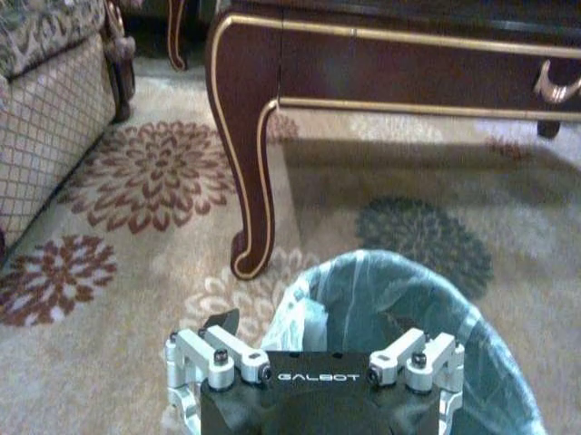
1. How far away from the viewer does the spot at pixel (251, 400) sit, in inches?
4.5
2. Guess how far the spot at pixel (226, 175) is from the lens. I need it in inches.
39.3
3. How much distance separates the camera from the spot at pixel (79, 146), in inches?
35.1
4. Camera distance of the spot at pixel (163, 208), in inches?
33.9
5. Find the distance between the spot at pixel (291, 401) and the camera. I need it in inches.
4.4
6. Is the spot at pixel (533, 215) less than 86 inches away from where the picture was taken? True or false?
true
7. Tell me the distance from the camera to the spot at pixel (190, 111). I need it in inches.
52.8
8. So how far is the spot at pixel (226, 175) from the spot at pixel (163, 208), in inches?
8.8
